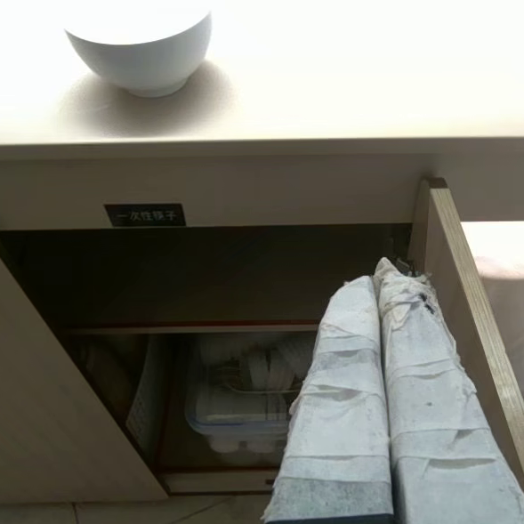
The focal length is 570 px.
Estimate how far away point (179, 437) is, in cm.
115.3
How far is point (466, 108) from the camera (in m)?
0.456
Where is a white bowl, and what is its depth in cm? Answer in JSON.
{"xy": [116, 28], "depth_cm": 47.4}
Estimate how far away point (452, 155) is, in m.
0.454
